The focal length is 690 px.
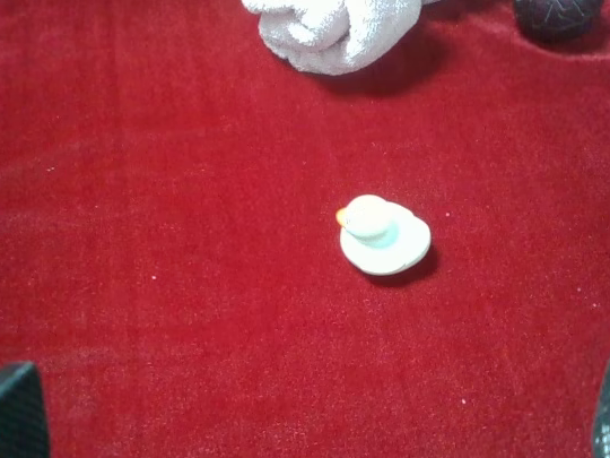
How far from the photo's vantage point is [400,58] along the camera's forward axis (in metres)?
0.499

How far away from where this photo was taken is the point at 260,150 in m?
0.469

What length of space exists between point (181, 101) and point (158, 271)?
0.142 m

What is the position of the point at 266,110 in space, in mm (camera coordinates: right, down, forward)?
(-28, -84, 487)

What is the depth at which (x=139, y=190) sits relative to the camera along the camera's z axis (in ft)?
1.499

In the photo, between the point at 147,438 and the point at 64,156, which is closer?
the point at 147,438

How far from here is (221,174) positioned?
0.461 metres

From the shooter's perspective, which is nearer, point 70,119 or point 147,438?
point 147,438

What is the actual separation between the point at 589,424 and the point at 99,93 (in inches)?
15.30

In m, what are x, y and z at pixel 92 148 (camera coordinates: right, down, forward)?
(-0.149, -0.056, 0.480)

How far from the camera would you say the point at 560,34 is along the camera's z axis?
1.566 ft

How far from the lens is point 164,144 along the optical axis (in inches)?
18.83

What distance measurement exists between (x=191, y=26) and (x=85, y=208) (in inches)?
7.06

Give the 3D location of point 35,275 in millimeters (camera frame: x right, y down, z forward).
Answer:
(-165, 28, 421)

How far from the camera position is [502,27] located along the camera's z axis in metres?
0.504

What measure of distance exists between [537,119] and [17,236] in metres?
0.349

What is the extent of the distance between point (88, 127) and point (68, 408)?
0.687 ft

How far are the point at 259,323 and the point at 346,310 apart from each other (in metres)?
0.051

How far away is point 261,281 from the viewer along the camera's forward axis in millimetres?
414

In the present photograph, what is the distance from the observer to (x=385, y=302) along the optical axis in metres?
0.403
